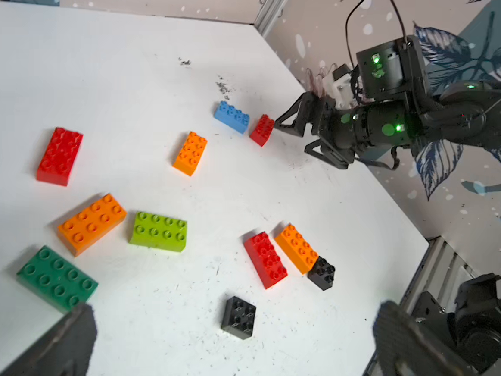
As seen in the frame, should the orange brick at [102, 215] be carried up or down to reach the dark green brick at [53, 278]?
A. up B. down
B.
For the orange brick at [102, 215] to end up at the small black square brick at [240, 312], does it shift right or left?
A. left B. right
B.
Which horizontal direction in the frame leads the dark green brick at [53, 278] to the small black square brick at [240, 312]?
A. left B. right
B.
